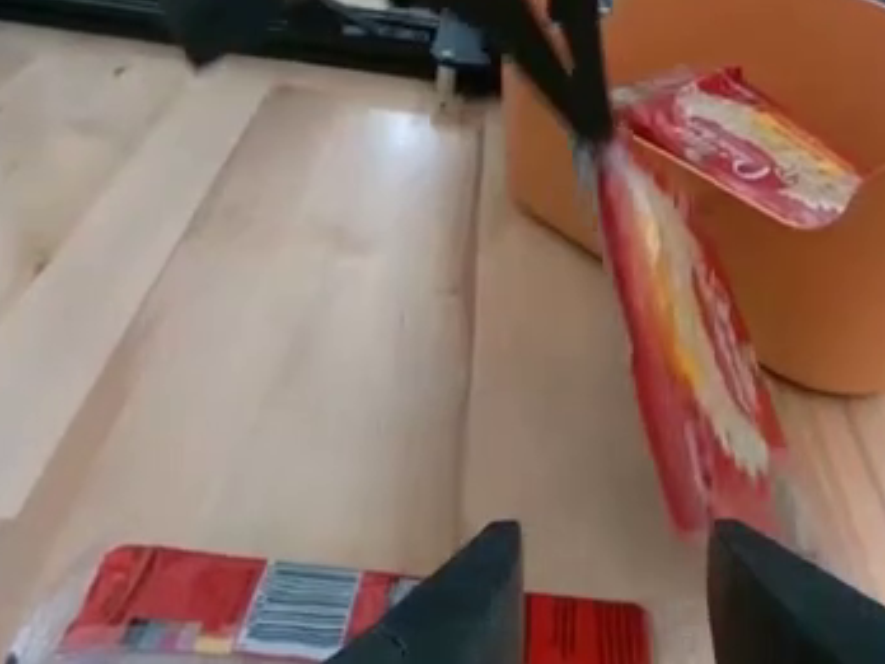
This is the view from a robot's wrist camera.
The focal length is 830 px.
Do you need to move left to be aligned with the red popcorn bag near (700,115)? no
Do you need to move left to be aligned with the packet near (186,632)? yes
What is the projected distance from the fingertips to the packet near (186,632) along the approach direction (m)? 0.086 m ahead.
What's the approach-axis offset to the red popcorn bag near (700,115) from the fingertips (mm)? The red popcorn bag near (700,115) is 333 mm ahead.
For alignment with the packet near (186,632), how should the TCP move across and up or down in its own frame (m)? To center the packet near (186,632) on the tool axis, the gripper moves 0.106 m left and 0.075 m down.
